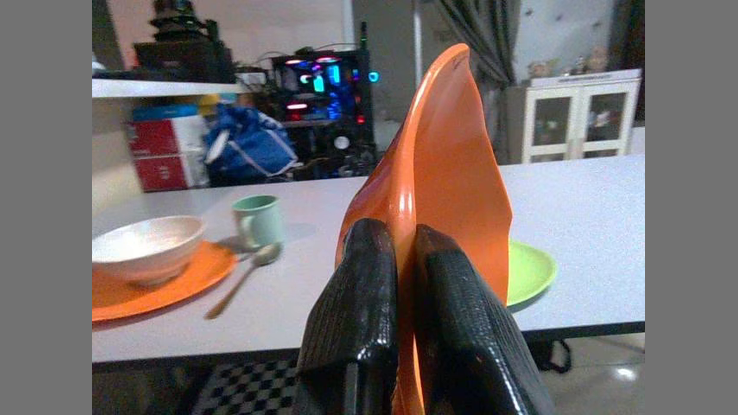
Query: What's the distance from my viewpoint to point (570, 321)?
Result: 36.9cm
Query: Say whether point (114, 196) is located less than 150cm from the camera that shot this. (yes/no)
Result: yes
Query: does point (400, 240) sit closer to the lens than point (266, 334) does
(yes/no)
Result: yes
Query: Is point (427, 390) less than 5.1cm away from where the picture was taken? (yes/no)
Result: no
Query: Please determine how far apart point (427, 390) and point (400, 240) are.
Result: 3.3cm
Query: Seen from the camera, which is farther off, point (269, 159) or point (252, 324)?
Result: point (269, 159)
